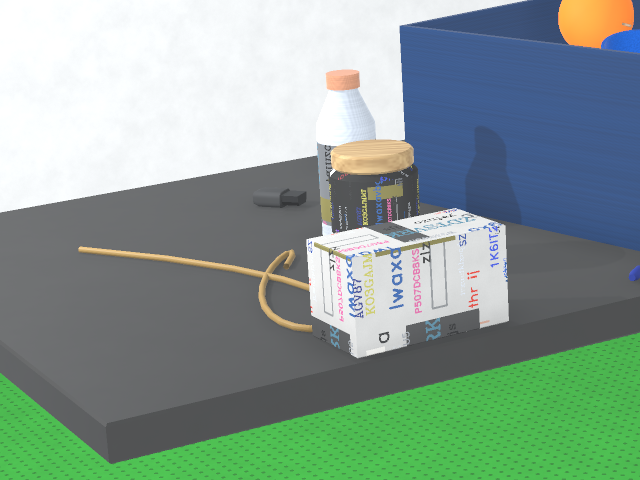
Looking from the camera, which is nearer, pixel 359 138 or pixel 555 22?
pixel 359 138

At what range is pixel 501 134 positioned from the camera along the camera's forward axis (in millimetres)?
1695

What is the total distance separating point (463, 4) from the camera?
4.622 m

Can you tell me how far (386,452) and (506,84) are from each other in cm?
153.8

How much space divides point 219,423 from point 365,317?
13.7 cm

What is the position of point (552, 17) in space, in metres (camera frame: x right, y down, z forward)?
(0.235, -0.225, 1.894)

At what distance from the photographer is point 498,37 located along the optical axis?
1672 millimetres

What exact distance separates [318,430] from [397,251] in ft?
6.254

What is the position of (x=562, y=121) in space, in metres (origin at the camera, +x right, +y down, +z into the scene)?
(0.212, -0.103, 1.633)

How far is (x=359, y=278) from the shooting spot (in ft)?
4.458

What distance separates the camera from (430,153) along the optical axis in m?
1.775

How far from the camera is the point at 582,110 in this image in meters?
1.612

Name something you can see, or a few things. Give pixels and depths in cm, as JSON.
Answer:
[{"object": "plug", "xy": [278, 197], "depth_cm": 180.8}]

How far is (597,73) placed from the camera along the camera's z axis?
158.9 centimetres

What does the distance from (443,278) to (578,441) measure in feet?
5.873

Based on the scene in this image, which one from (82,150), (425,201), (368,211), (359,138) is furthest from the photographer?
(82,150)

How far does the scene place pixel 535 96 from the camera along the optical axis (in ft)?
5.418

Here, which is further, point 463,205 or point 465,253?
point 463,205
